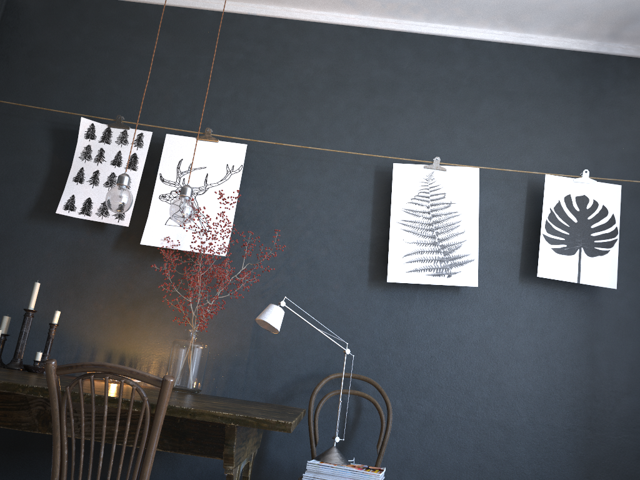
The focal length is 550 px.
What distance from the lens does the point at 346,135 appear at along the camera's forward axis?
3157 millimetres

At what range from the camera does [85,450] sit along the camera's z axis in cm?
275

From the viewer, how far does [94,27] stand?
11.0ft

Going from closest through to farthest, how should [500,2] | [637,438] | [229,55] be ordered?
[637,438]
[500,2]
[229,55]

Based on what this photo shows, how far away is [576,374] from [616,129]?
1410 mm

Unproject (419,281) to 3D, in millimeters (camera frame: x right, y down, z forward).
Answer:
(509, 168, 2850)

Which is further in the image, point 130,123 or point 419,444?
point 130,123

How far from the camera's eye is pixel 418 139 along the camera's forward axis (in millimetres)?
3145

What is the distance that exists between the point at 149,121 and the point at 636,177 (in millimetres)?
2764

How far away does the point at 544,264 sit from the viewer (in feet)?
9.35

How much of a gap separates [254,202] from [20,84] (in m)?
1.58

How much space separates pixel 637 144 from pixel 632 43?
2.03 ft

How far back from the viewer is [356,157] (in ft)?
10.2

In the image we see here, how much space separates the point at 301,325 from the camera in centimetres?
289

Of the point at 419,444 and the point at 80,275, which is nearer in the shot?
the point at 419,444

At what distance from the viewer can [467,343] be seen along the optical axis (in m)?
2.86

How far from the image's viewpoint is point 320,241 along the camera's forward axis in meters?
3.01

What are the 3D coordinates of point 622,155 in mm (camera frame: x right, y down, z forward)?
(1698, -521, 3108)

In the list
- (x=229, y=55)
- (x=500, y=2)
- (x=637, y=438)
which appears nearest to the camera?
(x=637, y=438)

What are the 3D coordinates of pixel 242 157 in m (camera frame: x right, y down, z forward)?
(-0.43, -0.50, 3.03)

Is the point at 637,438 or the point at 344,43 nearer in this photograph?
the point at 637,438

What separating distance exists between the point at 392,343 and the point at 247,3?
218 centimetres

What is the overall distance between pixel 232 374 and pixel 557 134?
88.1 inches
